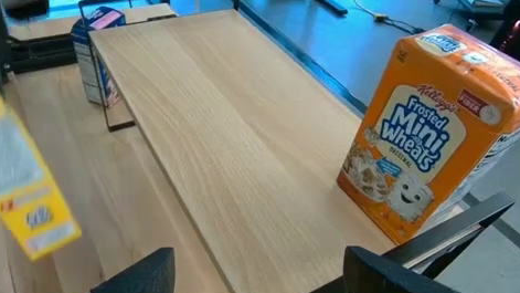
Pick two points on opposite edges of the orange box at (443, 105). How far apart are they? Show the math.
True size ≈ 12.6 cm
Edges: (354, 200), (496, 50)
Apparent size = √((496 − 354)² + (200 − 50)²) = 207 px
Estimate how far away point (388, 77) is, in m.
0.21
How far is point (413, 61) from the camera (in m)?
0.20
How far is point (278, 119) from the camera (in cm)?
33.7
